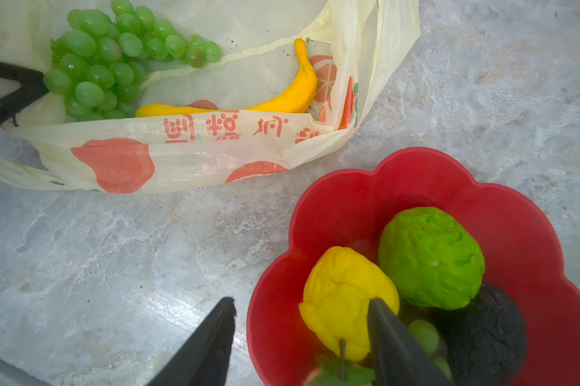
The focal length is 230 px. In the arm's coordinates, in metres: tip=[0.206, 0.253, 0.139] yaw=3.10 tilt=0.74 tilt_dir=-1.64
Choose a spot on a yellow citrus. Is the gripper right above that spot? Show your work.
Yellow citrus: at (343, 294)
Going straight down, the gripper lands at: (303, 280)
Error right in the picture ≈ 0.026 m
Error up in the picture ≈ -0.004 m
Picture right, in the arm's axes = (cos(yaw), sin(yaw)) = (cos(3.10), sin(3.10)) = (-0.999, 0.042)
Picture up, in the arm's axes = (-sin(yaw), cos(yaw)) = (-0.042, -0.999)
Move = error right × picture right + error up × picture up = 0.026 × (-0.999, 0.042) + (-0.004) × (-0.042, -0.999) = (-0.026, 0.005) m
New position = tip + move = (0.206, 0.253) + (-0.026, 0.005) = (0.180, 0.258) m
Length of the move = √((-0.026)² + 0.005²) = 0.026 m
Lined up (within 0.02 m)? 0.026 ≥ 0.02, so no
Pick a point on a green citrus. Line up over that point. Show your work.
Green citrus: at (431, 258)
Going straight down, the gripper lands at: (303, 280)
Error right in the picture ≈ 0.087 m
Error up in the picture ≈ 0.018 m
Picture right, in the arm's axes = (cos(yaw), sin(yaw)) = (cos(3.10), sin(3.10)) = (-0.999, 0.042)
Picture up, in the arm's axes = (-sin(yaw), cos(yaw)) = (-0.042, -0.999)
Move = error right × picture right + error up × picture up = 0.087 × (-0.999, 0.042) + 0.018 × (-0.042, -0.999) = (-0.088, -0.014) m
New position = tip + move = (0.206, 0.253) + (-0.088, -0.014) = (0.118, 0.239) m
Length of the move = √((-0.088)² + (-0.014)²) = 0.089 m
Lined up already (within 0.02 m)? 0.089 ≥ 0.02, so no
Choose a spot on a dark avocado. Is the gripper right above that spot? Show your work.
Dark avocado: at (490, 330)
Going straight down, the gripper lands at: (303, 280)
Error right in the picture ≈ 0.135 m
Error up in the picture ≈ -0.028 m
Picture right, in the arm's axes = (cos(yaw), sin(yaw)) = (cos(3.10), sin(3.10)) = (-0.999, 0.042)
Picture up, in the arm's axes = (-sin(yaw), cos(yaw)) = (-0.042, -0.999)
Move = error right × picture right + error up × picture up = 0.135 × (-0.999, 0.042) + (-0.028) × (-0.042, -0.999) = (-0.134, 0.034) m
New position = tip + move = (0.206, 0.253) + (-0.134, 0.034) = (0.072, 0.287) m
Length of the move = √((-0.134)² + 0.034²) = 0.138 m
Lined up (within 0.02 m)? 0.138 ≥ 0.02, so no
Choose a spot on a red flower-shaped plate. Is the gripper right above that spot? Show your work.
Red flower-shaped plate: at (526, 222)
Going straight down, the gripper lands at: (303, 280)
Error right in the picture ≈ 0.183 m
Error up in the picture ≈ 0.044 m
Picture right, in the arm's axes = (cos(yaw), sin(yaw)) = (cos(3.10), sin(3.10)) = (-0.999, 0.042)
Picture up, in the arm's axes = (-sin(yaw), cos(yaw)) = (-0.042, -0.999)
Move = error right × picture right + error up × picture up = 0.183 × (-0.999, 0.042) + 0.044 × (-0.042, -0.999) = (-0.185, -0.036) m
New position = tip + move = (0.206, 0.253) + (-0.185, -0.036) = (0.021, 0.217) m
Length of the move = √((-0.185)² + (-0.036)²) = 0.188 m
Lined up (within 0.02 m)? 0.188 ≥ 0.02, so no
